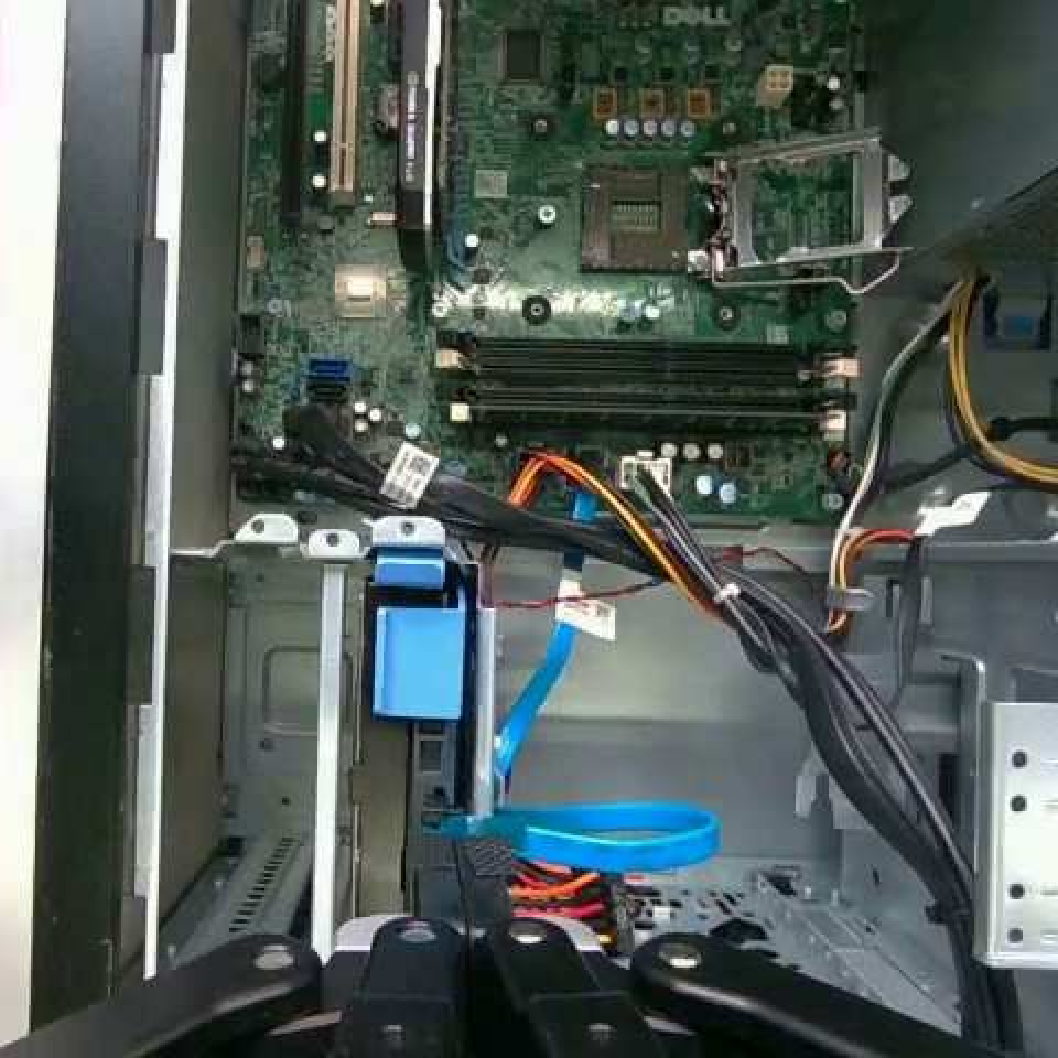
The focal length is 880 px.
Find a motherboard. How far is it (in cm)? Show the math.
Location: (486, 214)
Edges: (244, 235), (786, 259)
Apparent size = √((786 - 244)² + (259 - 235)²) = 543 px
True size ≈ 21.5 cm
Depth = focal length × true size / apparent size = 880 × 21.5 / 543 = 34.8 cm
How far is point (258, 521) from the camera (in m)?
0.21
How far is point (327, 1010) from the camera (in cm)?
10.5
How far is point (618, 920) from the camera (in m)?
0.21
